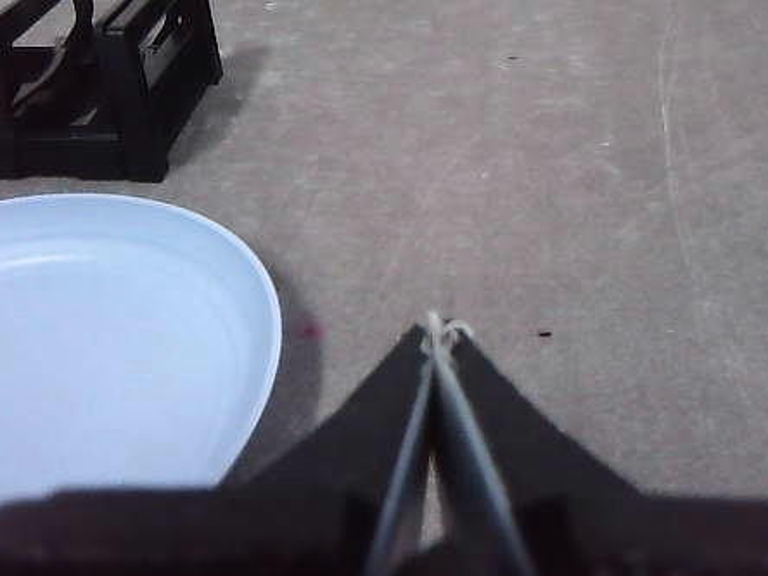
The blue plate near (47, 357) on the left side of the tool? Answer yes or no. yes
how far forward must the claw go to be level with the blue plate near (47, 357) Along where the gripper points, the separation between its tips and the blue plate near (47, 357) is 128 mm.
